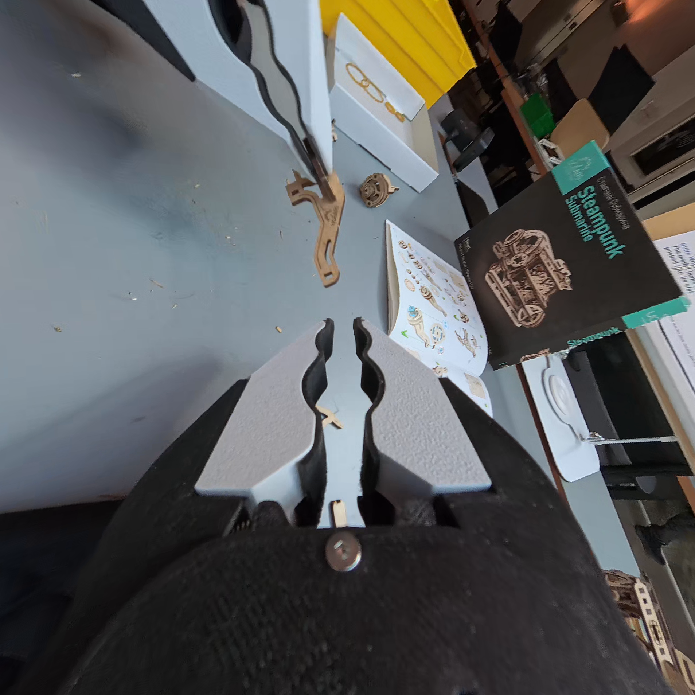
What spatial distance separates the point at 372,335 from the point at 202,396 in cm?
10.1

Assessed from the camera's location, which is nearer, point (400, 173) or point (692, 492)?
point (400, 173)

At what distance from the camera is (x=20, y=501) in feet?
0.354

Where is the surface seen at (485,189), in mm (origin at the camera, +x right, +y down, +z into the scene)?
(294, -336, 625)

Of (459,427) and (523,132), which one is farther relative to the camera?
(523,132)

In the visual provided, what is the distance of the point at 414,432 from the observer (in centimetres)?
7.7

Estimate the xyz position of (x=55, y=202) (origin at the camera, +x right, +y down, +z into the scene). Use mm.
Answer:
(-146, -72, 148)

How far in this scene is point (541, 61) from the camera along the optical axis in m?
4.910

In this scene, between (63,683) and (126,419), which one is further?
(126,419)

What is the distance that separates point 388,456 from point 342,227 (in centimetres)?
25.5

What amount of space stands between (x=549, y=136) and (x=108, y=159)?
2549 millimetres

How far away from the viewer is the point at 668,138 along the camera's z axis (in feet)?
10.881

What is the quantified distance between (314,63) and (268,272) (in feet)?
0.385

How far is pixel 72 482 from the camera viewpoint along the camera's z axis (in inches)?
4.63

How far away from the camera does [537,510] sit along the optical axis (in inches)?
2.35

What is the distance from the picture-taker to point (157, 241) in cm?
17.2

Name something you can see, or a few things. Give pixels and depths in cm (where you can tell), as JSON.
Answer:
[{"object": "white box", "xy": [381, 118]}, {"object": "black kit box", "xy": [566, 262], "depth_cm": 30.4}, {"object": "yellow bin", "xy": [407, 38], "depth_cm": 41.6}, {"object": "round wooden sub-assembly", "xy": [375, 190], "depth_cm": 30.8}, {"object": "open instruction booklet", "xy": [434, 300], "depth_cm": 30.5}]

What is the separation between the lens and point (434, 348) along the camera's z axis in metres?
0.291
